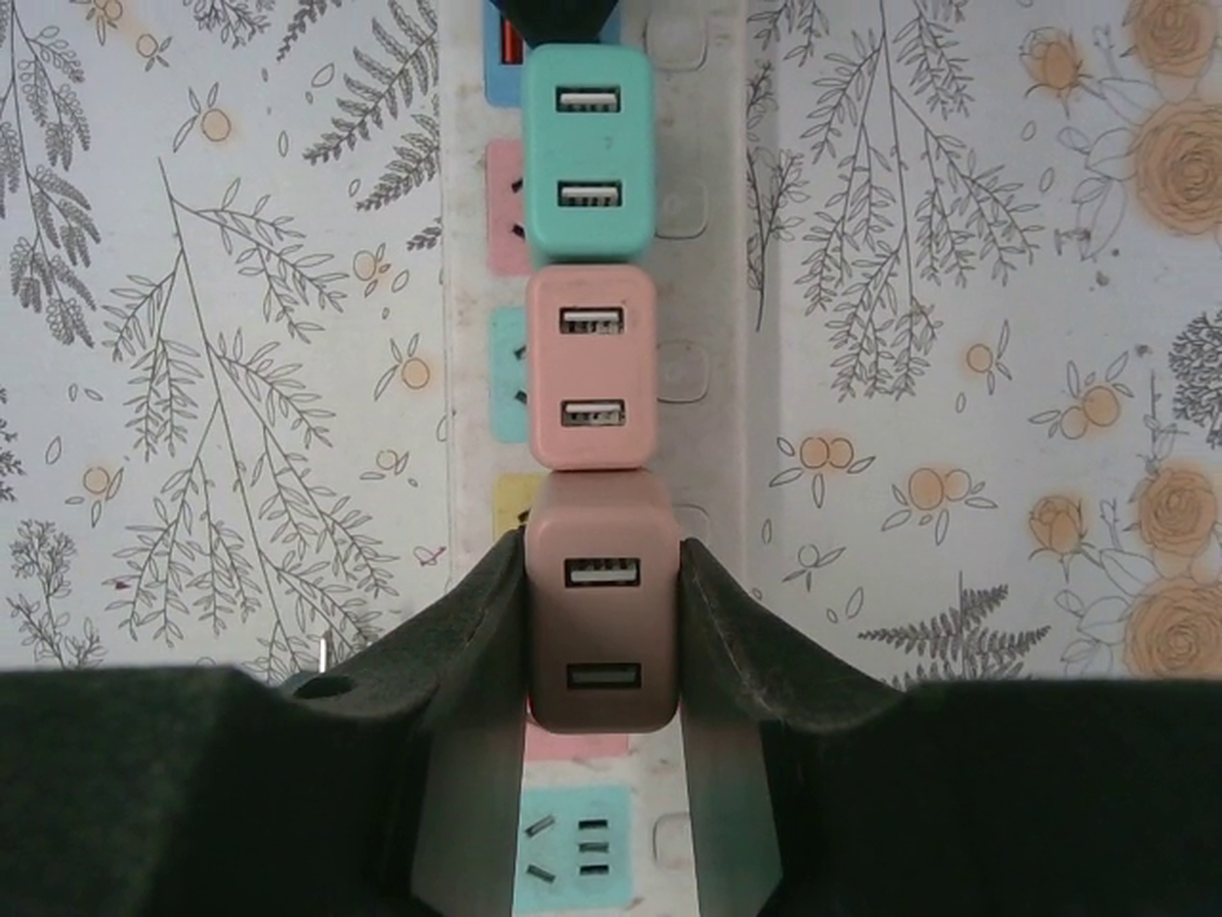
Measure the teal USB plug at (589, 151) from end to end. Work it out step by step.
Actual size ≈ 3.8 cm
Endpoints: (589, 46), (589, 262)
Size in the image = 262 − 46 = 216 px
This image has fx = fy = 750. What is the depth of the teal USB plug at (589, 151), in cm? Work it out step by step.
Depth = focal length × actual size / size in the image = 750 × 3.8 / 216 = 13.2 cm
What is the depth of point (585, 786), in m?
0.198
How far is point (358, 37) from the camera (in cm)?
21.2
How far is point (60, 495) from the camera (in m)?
0.215
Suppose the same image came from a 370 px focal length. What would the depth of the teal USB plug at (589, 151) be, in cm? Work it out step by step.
Depth = focal length × actual size / size in the image = 370 × 3.8 / 216 = 6.5 cm
